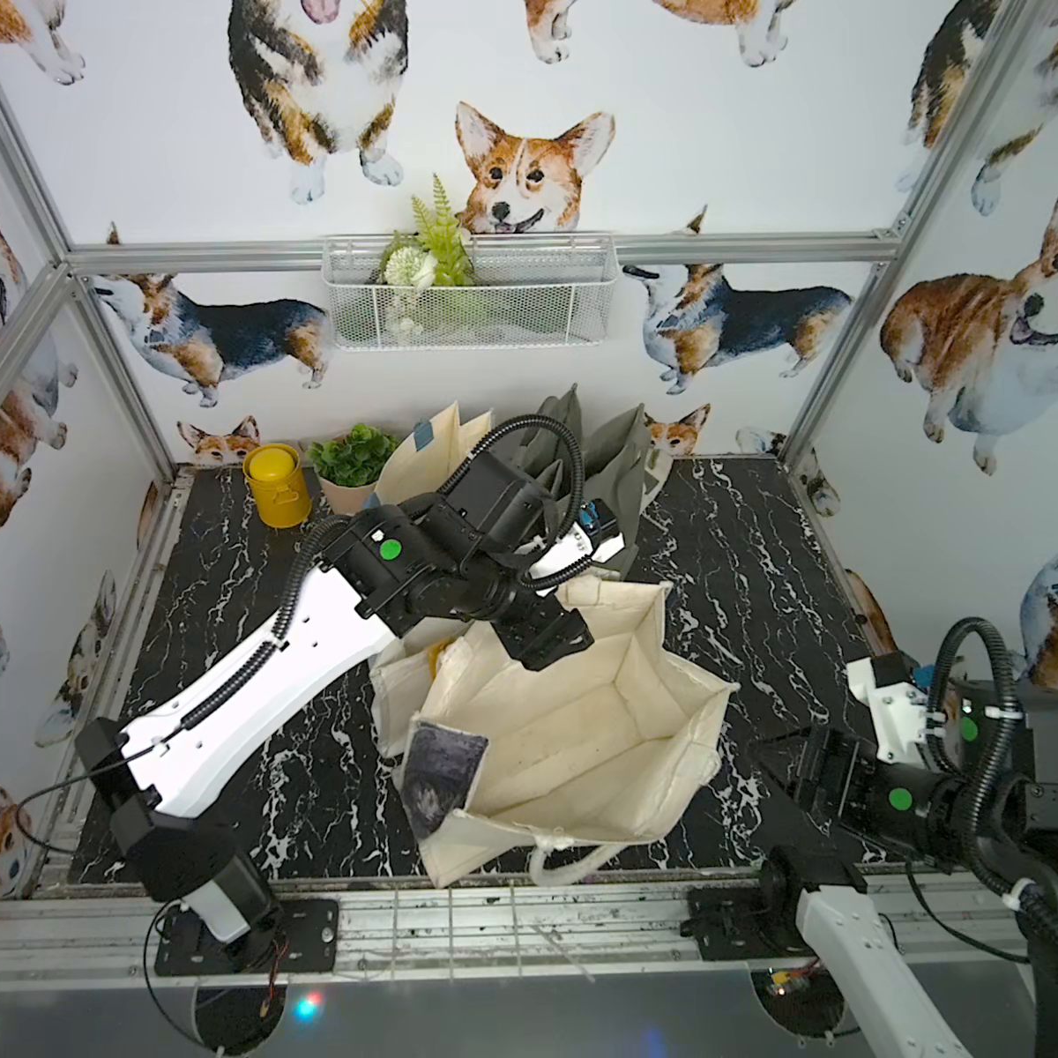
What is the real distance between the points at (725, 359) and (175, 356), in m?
0.92
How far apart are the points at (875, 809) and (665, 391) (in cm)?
82.0
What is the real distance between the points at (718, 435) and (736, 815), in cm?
69.5
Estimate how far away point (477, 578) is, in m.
0.52
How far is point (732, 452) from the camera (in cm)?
128.8
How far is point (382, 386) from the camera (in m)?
1.14
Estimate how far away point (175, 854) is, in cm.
42.2
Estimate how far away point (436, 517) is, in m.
0.50
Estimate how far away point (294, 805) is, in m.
0.85
